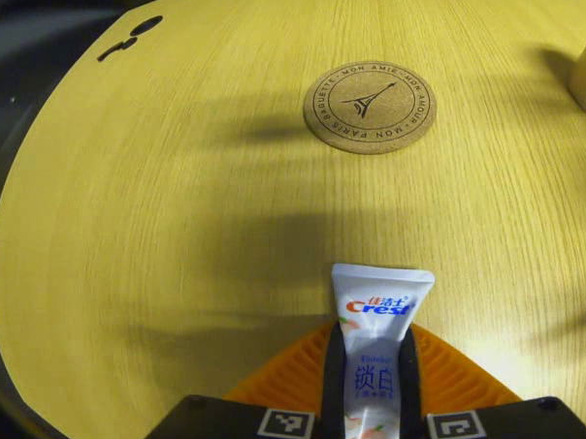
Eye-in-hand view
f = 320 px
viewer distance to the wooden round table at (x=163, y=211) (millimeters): 185
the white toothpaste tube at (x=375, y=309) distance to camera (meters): 0.124
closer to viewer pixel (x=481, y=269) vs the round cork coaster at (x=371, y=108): pixel (x=481, y=269)
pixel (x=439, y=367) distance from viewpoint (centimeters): 9.3
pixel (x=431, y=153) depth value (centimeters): 15.8
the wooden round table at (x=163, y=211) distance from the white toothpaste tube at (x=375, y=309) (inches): 5.5
